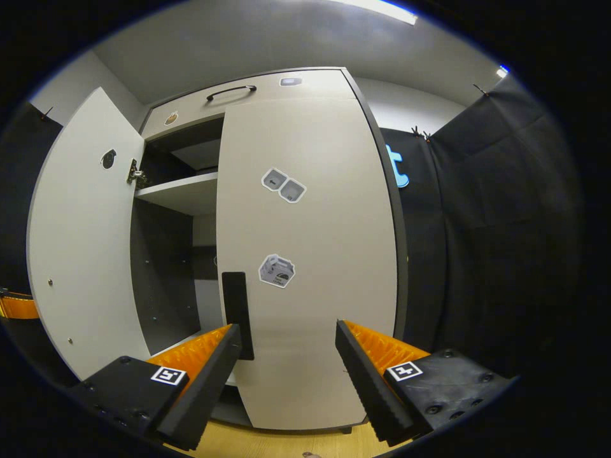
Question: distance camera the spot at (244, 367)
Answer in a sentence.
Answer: The range from the camera to the spot at (244, 367) is 22.8 centimetres.

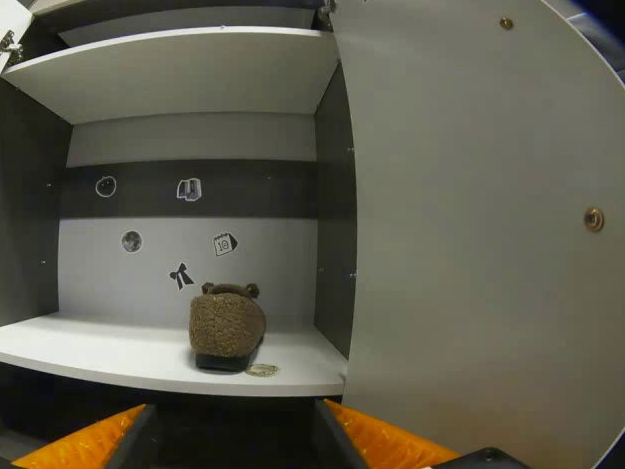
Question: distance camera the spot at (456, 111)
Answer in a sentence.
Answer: The range from the camera to the spot at (456, 111) is 15.2 centimetres.

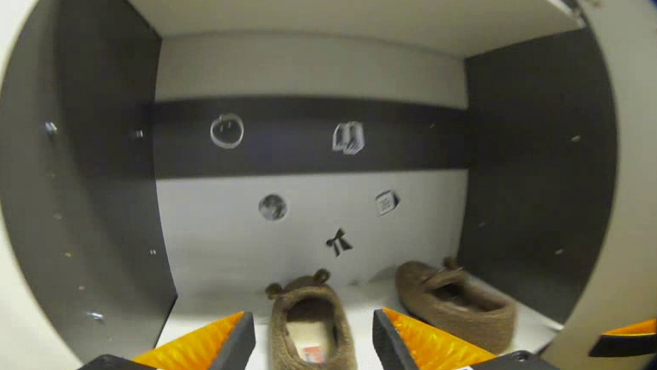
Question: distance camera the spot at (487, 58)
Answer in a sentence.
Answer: The range from the camera to the spot at (487, 58) is 35.7 centimetres.

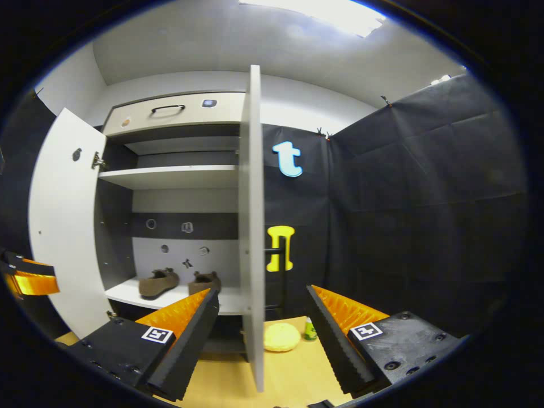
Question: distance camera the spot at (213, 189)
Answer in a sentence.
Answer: The range from the camera to the spot at (213, 189) is 70.7 centimetres.

